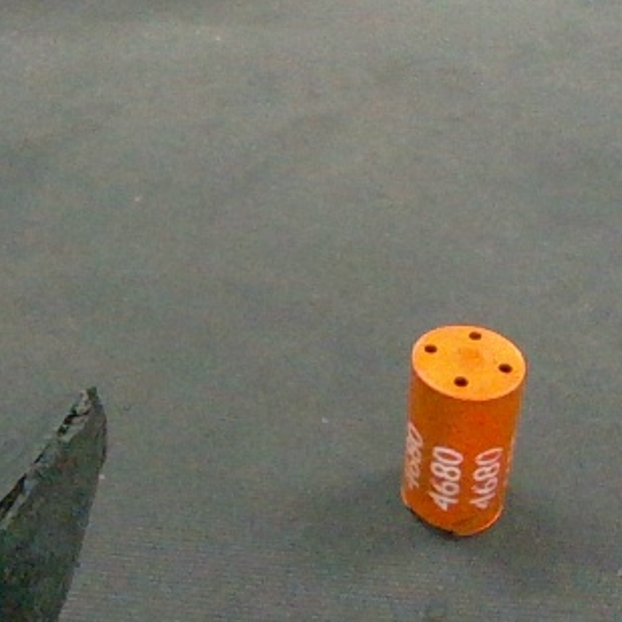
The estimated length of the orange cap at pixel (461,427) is 0.089 meters.
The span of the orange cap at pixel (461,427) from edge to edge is 0.042 meters.
